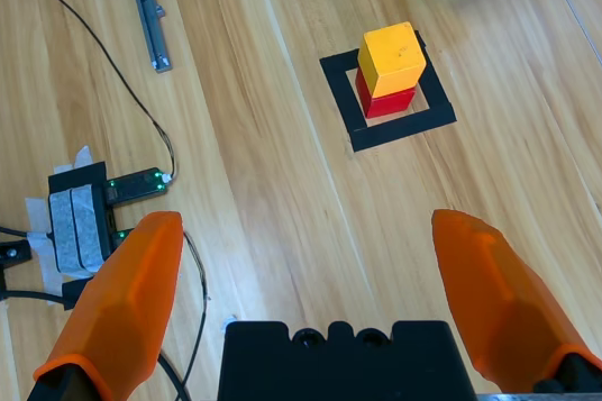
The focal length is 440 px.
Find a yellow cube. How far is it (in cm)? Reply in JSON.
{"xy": [392, 62], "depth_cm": 34.3}
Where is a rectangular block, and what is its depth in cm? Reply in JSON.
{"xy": [379, 107], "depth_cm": 39.7}
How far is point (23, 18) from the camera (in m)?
0.457
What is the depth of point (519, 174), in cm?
40.0
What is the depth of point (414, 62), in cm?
34.2
